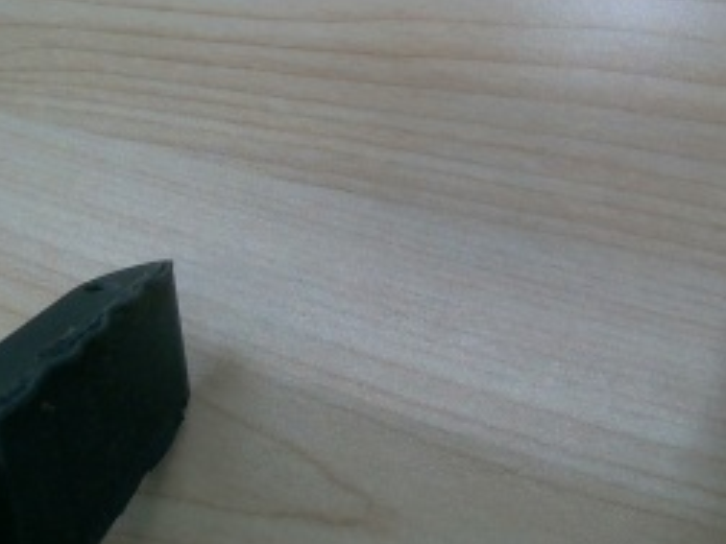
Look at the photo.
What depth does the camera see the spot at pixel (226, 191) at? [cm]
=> 11.7
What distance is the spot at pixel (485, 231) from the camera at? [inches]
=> 4.2
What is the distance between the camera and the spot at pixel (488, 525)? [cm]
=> 8.9
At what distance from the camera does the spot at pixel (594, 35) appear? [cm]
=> 12.3
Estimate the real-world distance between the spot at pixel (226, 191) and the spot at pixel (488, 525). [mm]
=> 72
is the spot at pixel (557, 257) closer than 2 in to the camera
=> No
